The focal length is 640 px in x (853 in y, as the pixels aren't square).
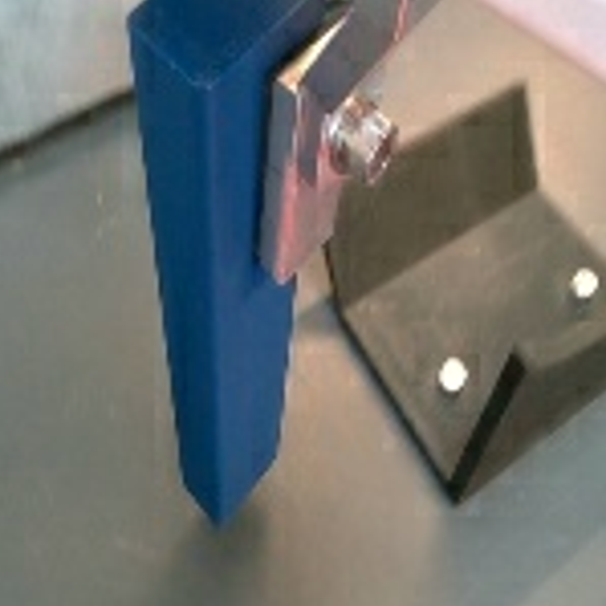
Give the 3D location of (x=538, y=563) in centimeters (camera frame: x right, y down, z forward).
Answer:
(8.7, 7.3, 25.0)

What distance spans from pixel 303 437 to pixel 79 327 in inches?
4.19

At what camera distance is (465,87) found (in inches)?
14.92

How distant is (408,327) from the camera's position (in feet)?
0.941

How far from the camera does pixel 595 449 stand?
0.907 feet

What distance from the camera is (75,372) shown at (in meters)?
0.266

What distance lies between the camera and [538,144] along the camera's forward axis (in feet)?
1.186

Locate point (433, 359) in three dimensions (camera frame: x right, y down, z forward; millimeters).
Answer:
(54, 18, 280)

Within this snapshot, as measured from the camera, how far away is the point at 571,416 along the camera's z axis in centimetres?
28.2

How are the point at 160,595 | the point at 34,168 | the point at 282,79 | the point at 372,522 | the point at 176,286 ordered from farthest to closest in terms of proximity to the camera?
the point at 34,168 > the point at 372,522 > the point at 160,595 > the point at 176,286 > the point at 282,79

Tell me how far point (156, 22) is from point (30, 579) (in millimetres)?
174

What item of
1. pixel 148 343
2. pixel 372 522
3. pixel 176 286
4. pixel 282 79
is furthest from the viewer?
pixel 148 343

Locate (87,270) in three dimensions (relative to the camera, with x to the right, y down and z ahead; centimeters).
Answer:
(-10.2, -1.2, 29.2)

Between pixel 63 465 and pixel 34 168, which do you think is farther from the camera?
pixel 34 168

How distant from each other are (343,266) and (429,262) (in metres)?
0.045

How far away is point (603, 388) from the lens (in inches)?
11.13

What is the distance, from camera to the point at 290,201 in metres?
0.128

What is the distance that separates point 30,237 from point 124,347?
7.1 centimetres

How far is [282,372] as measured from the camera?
204mm

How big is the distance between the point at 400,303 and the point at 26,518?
0.566ft

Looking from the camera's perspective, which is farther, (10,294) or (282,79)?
(10,294)

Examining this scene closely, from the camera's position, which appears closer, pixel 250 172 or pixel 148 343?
pixel 250 172

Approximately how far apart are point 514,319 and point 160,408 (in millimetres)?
157
